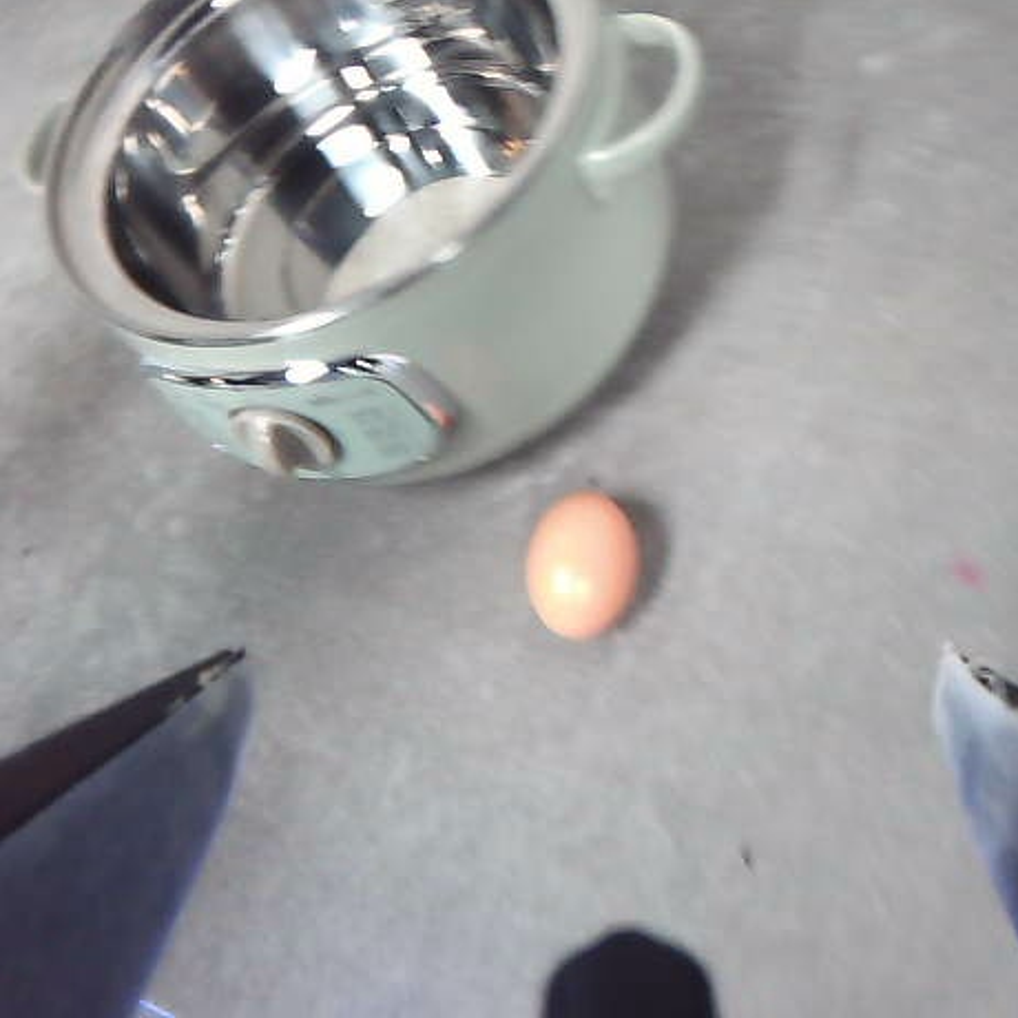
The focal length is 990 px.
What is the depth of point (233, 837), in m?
0.409
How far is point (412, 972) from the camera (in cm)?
36.7
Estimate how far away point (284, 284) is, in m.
0.472
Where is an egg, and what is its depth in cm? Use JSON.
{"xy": [583, 563], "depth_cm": 37.9}
